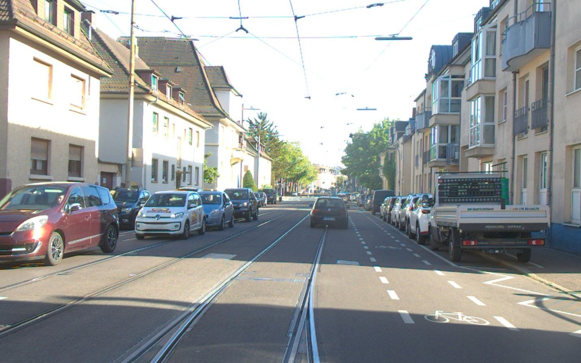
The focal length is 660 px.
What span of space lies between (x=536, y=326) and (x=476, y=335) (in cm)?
130

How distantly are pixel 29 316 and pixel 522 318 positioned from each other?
250 inches

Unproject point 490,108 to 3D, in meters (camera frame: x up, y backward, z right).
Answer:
(3.06, -29.06, 8.73)

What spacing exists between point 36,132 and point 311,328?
2065cm

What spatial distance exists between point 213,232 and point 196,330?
54.0 feet

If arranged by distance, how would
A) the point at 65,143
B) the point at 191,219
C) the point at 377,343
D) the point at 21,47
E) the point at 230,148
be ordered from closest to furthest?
the point at 377,343, the point at 191,219, the point at 21,47, the point at 65,143, the point at 230,148

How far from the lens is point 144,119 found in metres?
39.7

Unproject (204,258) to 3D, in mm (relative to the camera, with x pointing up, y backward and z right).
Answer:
(-1638, -14639, -1922)

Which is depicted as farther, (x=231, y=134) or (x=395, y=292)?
(x=231, y=134)

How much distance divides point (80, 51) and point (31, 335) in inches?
941

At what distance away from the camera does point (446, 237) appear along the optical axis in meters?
19.2

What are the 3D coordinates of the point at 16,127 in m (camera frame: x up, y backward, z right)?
(1.85, -23.69, -9.97)

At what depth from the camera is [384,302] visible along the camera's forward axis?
9.62m

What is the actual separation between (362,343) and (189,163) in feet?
151

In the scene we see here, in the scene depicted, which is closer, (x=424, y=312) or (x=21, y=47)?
(x=424, y=312)

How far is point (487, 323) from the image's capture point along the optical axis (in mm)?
8303

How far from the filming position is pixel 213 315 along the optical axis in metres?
8.21

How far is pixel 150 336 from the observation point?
6.93m

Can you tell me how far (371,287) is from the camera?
1100cm

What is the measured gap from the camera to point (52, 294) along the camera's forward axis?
9258 mm

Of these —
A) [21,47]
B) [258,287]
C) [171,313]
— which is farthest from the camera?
[21,47]

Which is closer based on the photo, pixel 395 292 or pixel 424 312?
pixel 424 312

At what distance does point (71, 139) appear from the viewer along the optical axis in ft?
93.9
